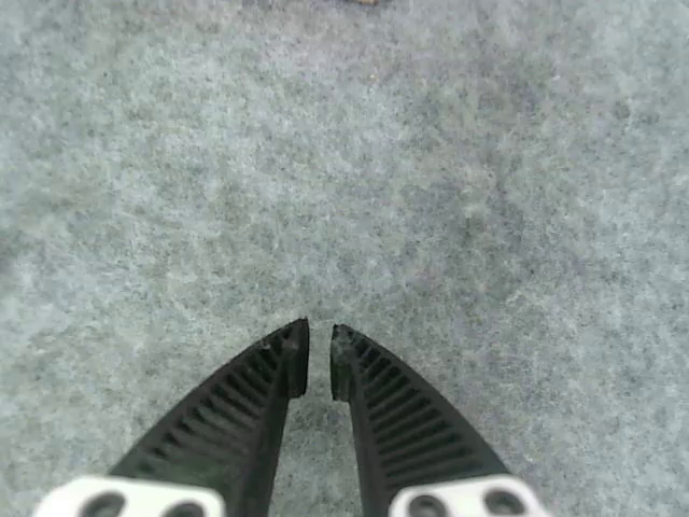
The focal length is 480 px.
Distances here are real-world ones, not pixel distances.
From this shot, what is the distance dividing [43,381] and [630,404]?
0.557 ft

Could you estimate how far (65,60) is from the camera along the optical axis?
0.449ft

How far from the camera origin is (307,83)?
5.73 inches

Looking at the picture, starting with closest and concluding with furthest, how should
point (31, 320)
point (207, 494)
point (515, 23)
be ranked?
point (207, 494) < point (31, 320) < point (515, 23)

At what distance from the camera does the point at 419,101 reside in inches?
5.88

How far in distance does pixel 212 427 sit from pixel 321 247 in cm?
6.3

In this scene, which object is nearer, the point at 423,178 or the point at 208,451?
the point at 208,451

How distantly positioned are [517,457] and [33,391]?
136 millimetres

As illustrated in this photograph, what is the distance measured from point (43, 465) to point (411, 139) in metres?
0.14

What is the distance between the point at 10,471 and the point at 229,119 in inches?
4.35

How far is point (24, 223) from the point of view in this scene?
131mm

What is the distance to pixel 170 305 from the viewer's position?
13.4 centimetres

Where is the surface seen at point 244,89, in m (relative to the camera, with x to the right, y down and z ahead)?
(-0.032, -0.050, 0.143)

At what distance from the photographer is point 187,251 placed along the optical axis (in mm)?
136

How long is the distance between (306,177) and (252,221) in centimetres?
2.0

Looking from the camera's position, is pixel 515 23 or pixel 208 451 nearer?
pixel 208 451

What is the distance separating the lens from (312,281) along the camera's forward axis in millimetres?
140

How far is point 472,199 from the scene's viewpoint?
5.87 inches

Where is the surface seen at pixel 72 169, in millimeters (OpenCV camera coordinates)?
(-78, -25, 134)

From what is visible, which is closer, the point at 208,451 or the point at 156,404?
the point at 208,451

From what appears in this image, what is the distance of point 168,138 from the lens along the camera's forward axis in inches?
5.46

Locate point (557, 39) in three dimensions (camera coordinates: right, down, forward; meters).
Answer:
(0.065, -0.071, 0.157)

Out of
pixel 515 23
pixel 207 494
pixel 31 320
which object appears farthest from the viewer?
pixel 515 23
